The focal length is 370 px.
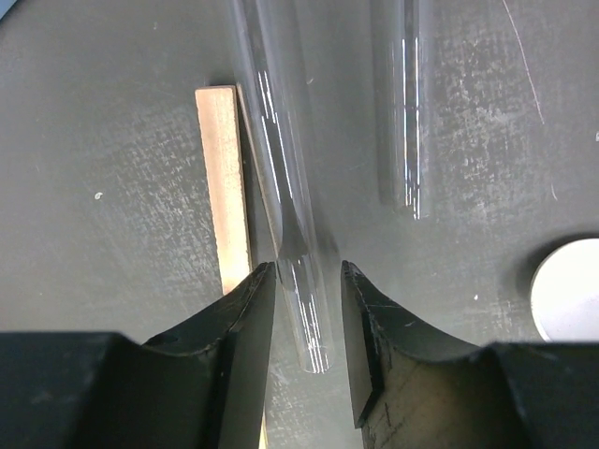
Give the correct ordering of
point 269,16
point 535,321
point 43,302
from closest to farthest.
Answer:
point 269,16
point 535,321
point 43,302

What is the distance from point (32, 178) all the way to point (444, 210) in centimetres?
16.8

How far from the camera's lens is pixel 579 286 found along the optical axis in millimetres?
151

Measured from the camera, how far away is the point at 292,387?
18.9cm

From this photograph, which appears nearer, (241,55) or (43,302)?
(241,55)

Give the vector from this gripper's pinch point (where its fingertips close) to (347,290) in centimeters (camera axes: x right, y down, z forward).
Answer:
(1.2, 0.1, -3.9)

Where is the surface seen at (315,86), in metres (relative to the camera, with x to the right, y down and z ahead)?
(0.004, -0.050, 0.130)

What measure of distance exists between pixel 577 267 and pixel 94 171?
201 mm

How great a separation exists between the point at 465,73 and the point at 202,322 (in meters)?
0.118

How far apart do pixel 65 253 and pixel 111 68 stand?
0.084 meters

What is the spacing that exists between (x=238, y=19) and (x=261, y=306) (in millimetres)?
95

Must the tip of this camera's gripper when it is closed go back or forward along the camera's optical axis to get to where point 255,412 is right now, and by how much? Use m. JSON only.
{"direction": "back", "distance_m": 0.060}

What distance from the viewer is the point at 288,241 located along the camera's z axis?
0.154 meters

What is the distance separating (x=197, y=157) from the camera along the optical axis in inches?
5.60

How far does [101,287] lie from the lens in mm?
168

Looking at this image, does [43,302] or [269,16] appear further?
[43,302]

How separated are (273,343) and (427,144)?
115 mm

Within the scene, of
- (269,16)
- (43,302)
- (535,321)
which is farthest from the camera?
(43,302)

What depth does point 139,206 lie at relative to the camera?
0.151m

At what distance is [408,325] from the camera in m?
0.083

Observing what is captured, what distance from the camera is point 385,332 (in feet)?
0.257

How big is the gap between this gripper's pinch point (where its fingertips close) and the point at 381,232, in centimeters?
3.5

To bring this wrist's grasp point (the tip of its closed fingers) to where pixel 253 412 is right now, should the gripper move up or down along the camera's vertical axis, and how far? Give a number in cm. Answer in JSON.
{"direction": "down", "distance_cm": 2.6}

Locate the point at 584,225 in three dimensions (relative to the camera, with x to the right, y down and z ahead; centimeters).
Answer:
(11.5, 0.0, 14.8)

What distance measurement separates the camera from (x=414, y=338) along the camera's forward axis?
7.4cm

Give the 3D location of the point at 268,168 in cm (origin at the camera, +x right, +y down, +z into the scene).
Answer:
(-1.4, -2.1, 14.0)

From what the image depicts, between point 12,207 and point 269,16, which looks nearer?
point 269,16
